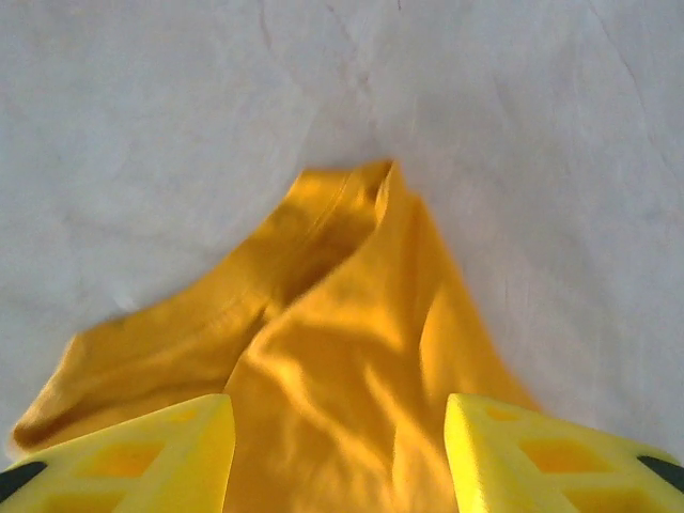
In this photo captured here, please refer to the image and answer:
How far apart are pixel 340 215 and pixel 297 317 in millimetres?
48

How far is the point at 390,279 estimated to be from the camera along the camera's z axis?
171 millimetres

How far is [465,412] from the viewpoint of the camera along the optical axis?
0.267 feet

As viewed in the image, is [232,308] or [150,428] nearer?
[150,428]

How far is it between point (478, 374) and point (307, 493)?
102 millimetres

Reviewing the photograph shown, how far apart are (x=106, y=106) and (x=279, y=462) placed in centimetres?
18.3

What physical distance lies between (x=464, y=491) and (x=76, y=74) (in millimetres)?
214

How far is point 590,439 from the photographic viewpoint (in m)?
0.07

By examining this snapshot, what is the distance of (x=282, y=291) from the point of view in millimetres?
191

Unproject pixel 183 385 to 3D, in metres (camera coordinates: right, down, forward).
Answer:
(-0.074, 0.062, 0.202)

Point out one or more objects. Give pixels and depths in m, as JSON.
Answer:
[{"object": "pale tabletop", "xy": [160, 106], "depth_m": 0.184}]

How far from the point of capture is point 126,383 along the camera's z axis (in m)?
0.20

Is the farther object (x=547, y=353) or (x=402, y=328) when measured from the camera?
(x=547, y=353)

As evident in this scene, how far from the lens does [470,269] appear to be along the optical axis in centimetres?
19.5

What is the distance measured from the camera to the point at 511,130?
0.18m

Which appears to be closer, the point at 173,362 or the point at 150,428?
the point at 150,428

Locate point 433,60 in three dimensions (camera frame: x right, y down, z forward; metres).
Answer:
(0.042, -0.085, 0.179)

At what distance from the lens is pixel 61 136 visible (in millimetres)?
187
